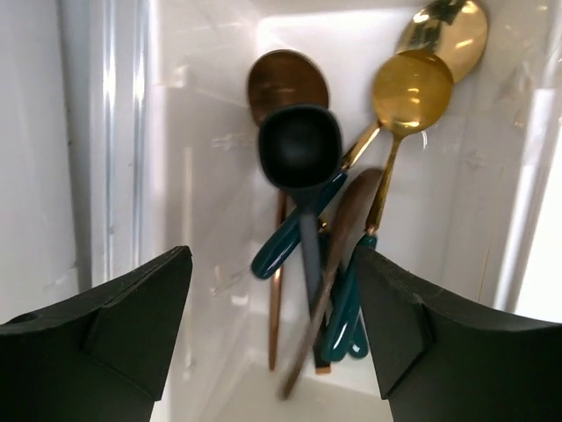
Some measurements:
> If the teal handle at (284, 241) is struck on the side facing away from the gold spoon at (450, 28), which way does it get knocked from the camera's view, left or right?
right
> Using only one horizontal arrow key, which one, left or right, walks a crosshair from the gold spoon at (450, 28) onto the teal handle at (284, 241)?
left
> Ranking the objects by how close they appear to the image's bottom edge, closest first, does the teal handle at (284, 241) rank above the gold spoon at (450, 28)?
yes
